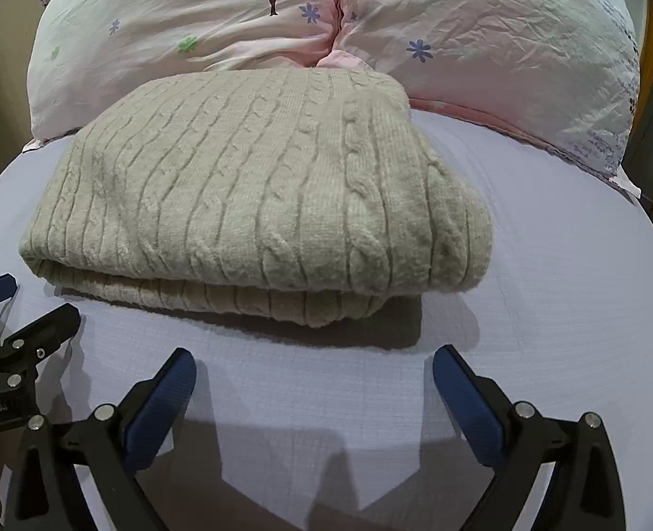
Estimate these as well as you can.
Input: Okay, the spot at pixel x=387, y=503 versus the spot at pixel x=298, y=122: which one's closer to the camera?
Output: The spot at pixel x=387, y=503
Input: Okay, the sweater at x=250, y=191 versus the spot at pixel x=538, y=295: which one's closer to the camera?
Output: The sweater at x=250, y=191
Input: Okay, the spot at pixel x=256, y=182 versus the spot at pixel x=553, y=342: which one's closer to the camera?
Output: The spot at pixel x=256, y=182
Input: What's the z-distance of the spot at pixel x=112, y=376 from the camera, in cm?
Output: 10.1 centimeters
